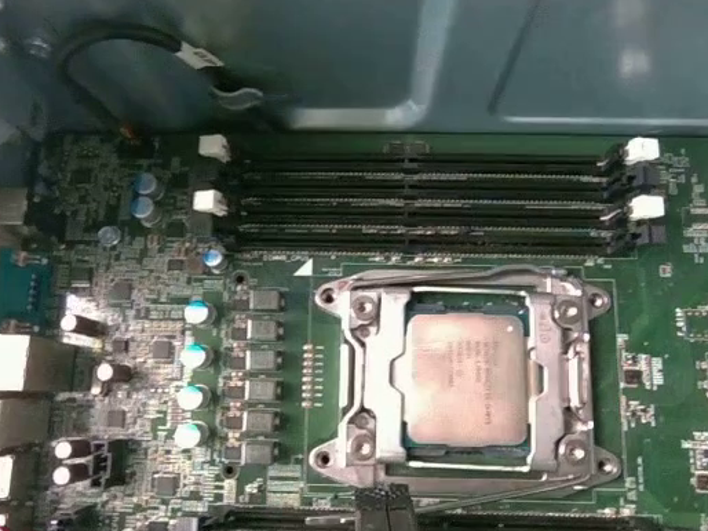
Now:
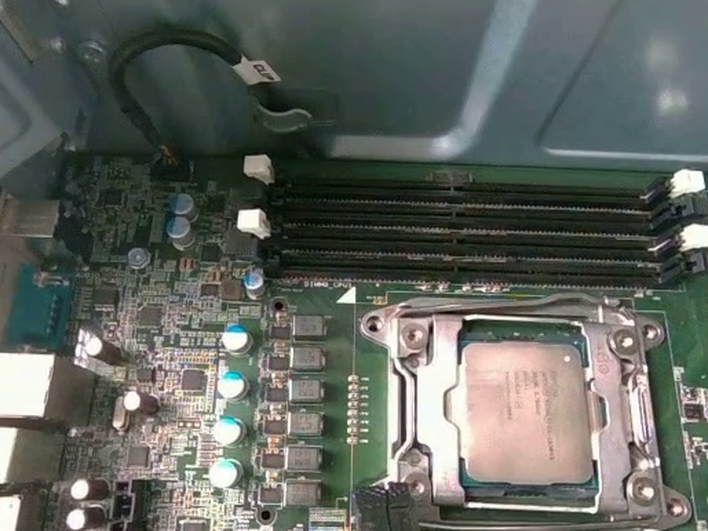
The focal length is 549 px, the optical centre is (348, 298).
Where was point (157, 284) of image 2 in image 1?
[128, 261]
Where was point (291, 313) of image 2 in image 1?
[251, 286]
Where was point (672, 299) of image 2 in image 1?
[623, 267]
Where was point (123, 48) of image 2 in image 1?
[64, 45]
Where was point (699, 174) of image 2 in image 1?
[653, 142]
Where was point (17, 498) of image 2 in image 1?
[9, 458]
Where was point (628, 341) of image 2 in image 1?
[573, 310]
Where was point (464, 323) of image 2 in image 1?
[413, 294]
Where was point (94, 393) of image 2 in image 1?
[74, 363]
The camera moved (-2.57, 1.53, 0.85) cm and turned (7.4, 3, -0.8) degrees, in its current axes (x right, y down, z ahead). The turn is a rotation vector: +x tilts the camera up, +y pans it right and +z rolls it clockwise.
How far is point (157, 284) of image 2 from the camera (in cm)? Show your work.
Match in image 1: (128, 261)
Lens distortion: small
Corrected for the turn = (128, 261) rotated by (-7.4, -3, 0.8) degrees = (94, 329)
Disparity in x = 94 - 157 = -63 px
Pixels from centre = 94 - 348 = -254 px
Depth = (focal length * move right - pixels from centre * move ahead) / disparity = (549 * (-2.57) - (-254) * 0.85) / (-63) = (-1410.93 - (-215.9)) / (-63) = -1195.03 / (-63) = 19.0 cm
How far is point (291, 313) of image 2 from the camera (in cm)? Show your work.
Match in image 1: (251, 286)
Lens distortion: small
Corrected for the turn = (251, 286) rotated by (-7.4, -3, 0.8) degrees = (220, 356)
Disparity in x = 220 - 291 = -71 px
Pixels from centre = 220 - 348 = -128 px
Depth = (focal length * move right - pixels from centre * move ahead) / disparity = (549 * (-2.57) - (-128) * 0.85) / (-71) = (-1410.93 - (-108.8)) / (-71) = -1302.13 / (-71) = 18.3 cm
